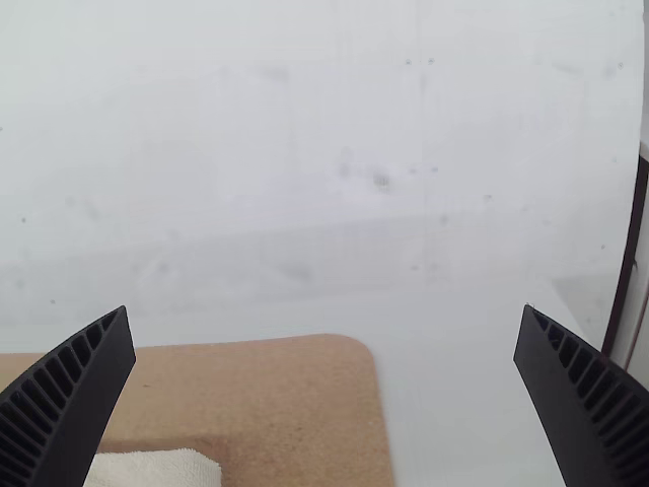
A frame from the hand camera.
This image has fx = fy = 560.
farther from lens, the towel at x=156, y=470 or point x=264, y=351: point x=264, y=351
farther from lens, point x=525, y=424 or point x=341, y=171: point x=341, y=171
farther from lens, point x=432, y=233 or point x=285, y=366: point x=432, y=233
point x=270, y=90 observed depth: 680 millimeters
